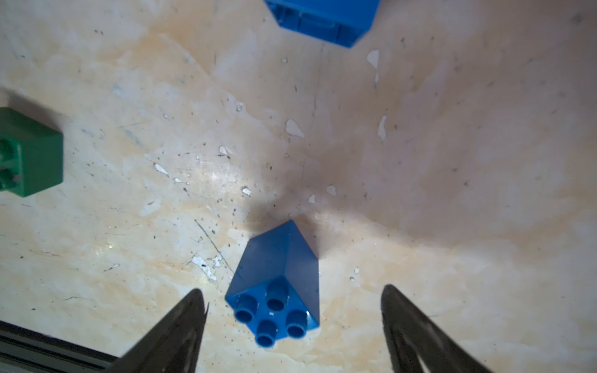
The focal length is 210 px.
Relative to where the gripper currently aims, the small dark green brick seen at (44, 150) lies thirteen centimetres to the left and five centimetres up.
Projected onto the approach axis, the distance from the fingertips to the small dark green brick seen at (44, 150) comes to four centimetres.
